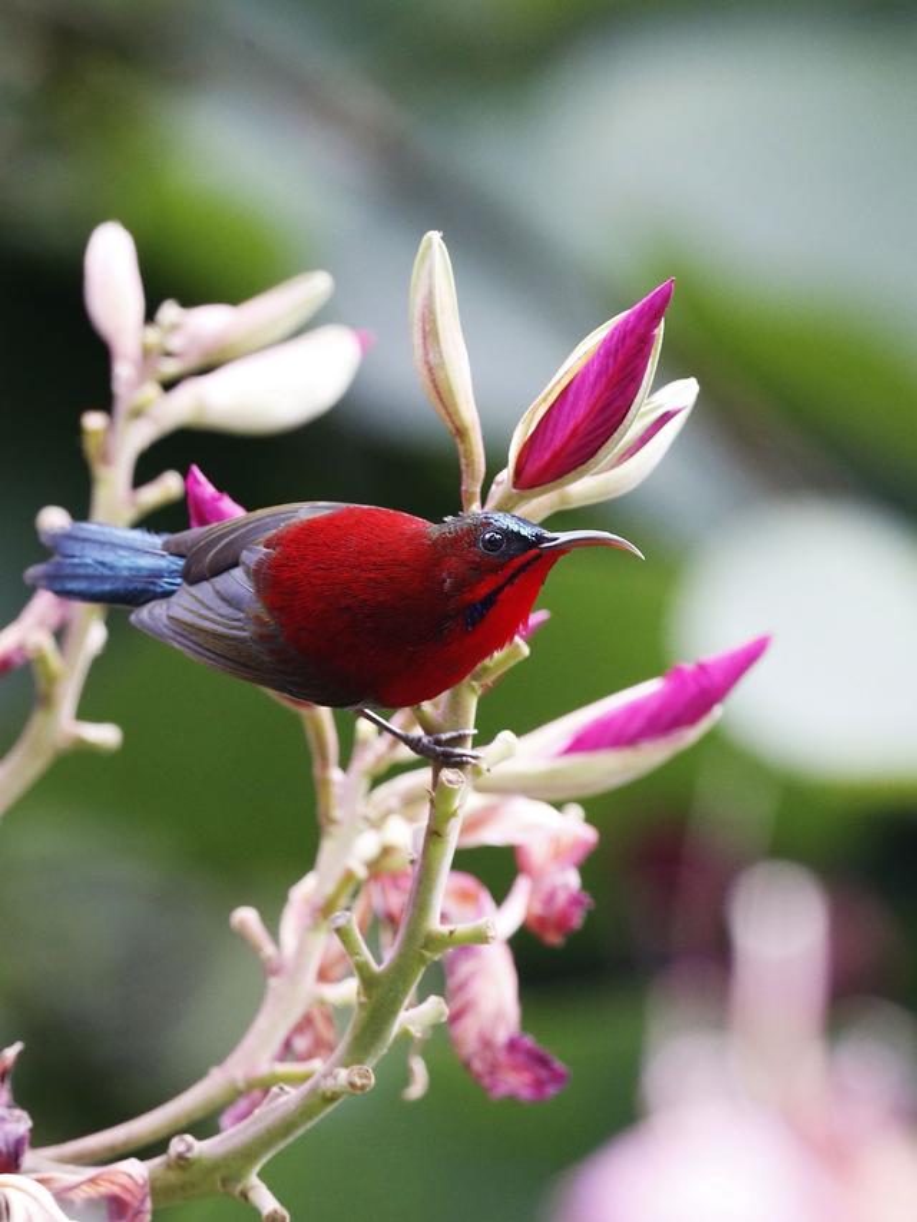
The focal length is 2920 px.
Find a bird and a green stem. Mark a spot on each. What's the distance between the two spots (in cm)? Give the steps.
Bird: pixel (325, 596), depth: about 51.3 cm
Green stem: pixel (367, 1019), depth: about 49.1 cm
Difference in the image plane: about 7.2 cm
Depth difference = 51.3 - 49.1 = 2.2 cm
Total distance = sqrt(difference in the image plane^2 + depth difference^2) = sqrt(7.2^2 + 2.2^2) = 7.5 cm
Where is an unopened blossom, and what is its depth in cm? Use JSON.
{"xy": [623, 731], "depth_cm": 53.3}
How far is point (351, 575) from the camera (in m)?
0.512
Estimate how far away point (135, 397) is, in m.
0.592
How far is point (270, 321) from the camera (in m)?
0.590
